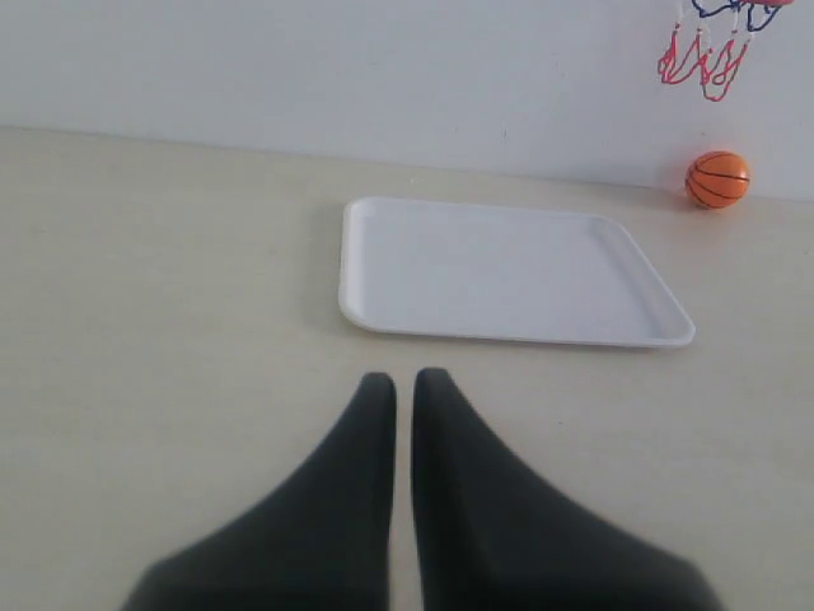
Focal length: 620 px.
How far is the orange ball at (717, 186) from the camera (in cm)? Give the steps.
Actual span ≈ 5.9 cm
Opposite edges: (717, 152), (717, 208)
Span in the image = 208 − 152 = 56 px
Distance = focal length × actual span ÷ span in the image = 620 × 5.9 ÷ 56 = 65.3 cm
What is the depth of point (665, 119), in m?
0.65
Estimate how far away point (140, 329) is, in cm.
40.7
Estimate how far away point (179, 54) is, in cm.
60.7
